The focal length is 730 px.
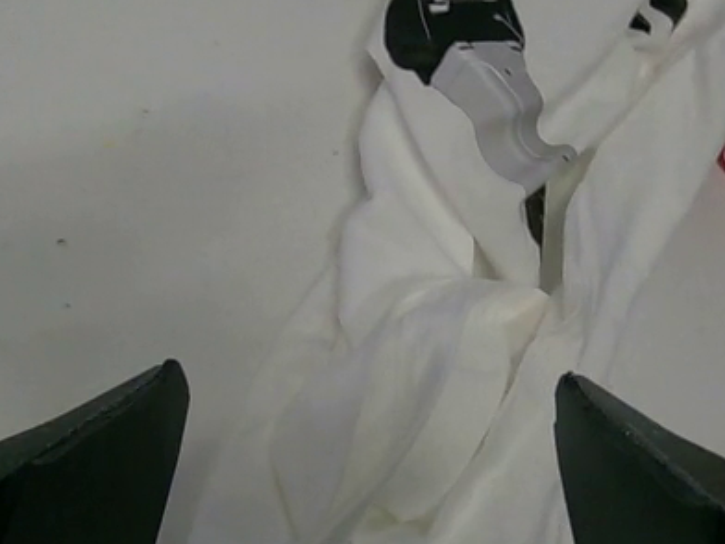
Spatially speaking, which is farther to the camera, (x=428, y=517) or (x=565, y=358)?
(x=565, y=358)

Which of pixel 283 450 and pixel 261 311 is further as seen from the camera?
pixel 261 311

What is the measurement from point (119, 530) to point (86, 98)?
0.205 metres

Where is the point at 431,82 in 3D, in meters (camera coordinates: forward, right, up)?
(0.318, 0.031, 0.083)

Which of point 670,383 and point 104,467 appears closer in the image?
point 104,467

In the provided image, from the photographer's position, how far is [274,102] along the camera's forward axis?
31.9cm

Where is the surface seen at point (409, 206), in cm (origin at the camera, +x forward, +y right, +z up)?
(31.1, 2.0, 2.8)

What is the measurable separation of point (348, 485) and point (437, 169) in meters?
0.143

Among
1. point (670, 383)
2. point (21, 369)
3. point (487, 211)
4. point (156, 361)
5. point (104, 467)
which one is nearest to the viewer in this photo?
point (104, 467)

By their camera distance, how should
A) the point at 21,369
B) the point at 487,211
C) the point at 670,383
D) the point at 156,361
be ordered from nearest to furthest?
the point at 21,369 < the point at 156,361 < the point at 487,211 < the point at 670,383

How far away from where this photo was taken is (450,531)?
261mm

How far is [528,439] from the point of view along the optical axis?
0.912 feet

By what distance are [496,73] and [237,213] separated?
5.11 inches

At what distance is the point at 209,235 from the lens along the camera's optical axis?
283 millimetres

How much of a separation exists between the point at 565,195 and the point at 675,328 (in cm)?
10.7

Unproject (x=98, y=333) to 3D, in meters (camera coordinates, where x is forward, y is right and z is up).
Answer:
(0.251, -0.090, -0.021)

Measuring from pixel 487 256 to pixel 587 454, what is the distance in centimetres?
19.8

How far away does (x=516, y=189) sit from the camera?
1.025ft

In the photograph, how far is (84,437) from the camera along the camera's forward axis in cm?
10.4

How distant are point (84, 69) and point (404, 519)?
0.676 ft

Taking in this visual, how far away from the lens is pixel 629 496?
0.099 m

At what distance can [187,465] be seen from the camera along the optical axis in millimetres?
250

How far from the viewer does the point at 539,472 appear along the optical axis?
0.281m
